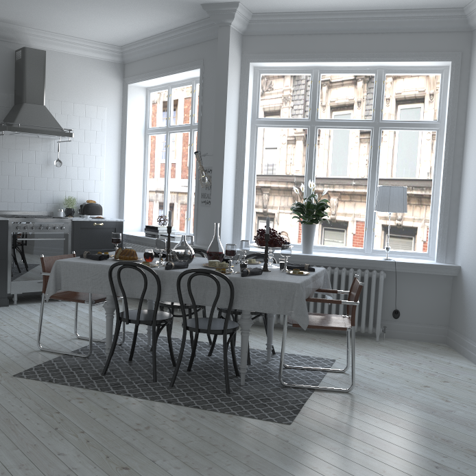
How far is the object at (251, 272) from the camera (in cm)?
456.1
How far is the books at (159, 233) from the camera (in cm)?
786.1
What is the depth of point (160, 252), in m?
4.87
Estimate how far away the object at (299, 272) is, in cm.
477.2
